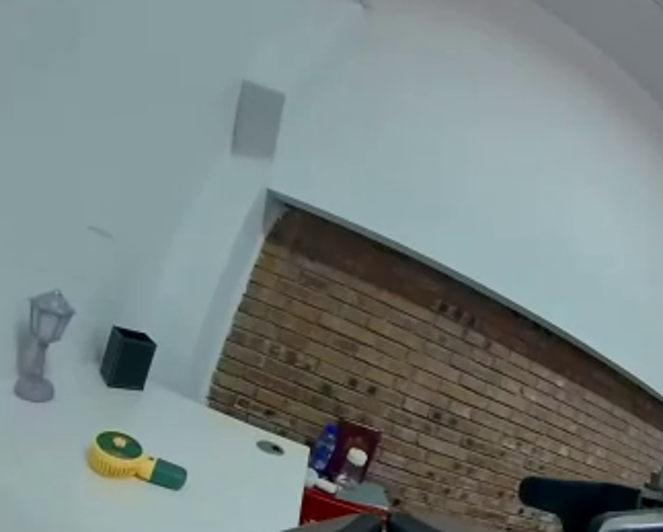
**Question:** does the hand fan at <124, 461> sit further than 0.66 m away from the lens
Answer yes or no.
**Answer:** No

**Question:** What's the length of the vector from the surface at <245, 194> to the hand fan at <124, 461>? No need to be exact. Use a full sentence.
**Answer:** The direct distance between the surface at <245, 194> and the hand fan at <124, 461> works out to 0.84 m.

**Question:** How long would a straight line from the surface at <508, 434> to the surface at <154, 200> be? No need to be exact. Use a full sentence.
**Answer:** A string stretched from the surface at <508, 434> to the surface at <154, 200> would measure 1.48 m.

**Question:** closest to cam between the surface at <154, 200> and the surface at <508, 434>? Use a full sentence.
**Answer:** Between the surface at <154, 200> and the surface at <508, 434>, the lens is nearest to the surface at <154, 200>.

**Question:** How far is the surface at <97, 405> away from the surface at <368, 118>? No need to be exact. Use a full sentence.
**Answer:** From the surface at <97, 405> to the surface at <368, 118> it is 1.15 m.

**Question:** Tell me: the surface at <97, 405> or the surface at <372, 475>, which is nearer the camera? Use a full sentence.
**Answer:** Between the surface at <97, 405> and the surface at <372, 475>, the one closer to the camera is the surface at <97, 405>.

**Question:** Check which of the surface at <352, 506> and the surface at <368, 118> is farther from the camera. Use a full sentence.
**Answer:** Between the surface at <352, 506> and the surface at <368, 118>, the more distant from the lens is the surface at <368, 118>.

